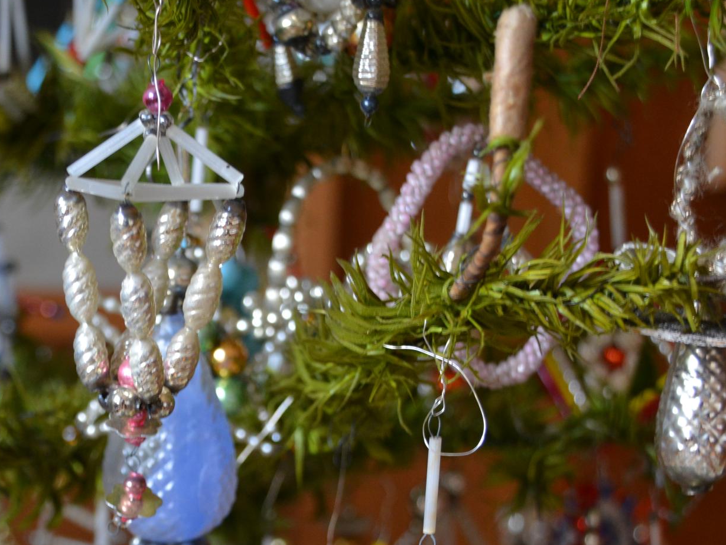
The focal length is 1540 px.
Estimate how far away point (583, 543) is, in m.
0.57
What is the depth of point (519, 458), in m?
0.51
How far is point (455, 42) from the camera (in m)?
0.41
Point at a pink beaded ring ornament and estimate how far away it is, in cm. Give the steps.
Position in the image: (412, 207)
Opposite edges: (426, 151), (543, 358)
Size in pixels = sqrt((543 - 426)**2 + (358 - 151)**2) = 238 px
Actual size ~ 6.2 cm
Depth = focal length * actual size / size in pixels = 1540 * 6.2 / 238 = 40.1 cm
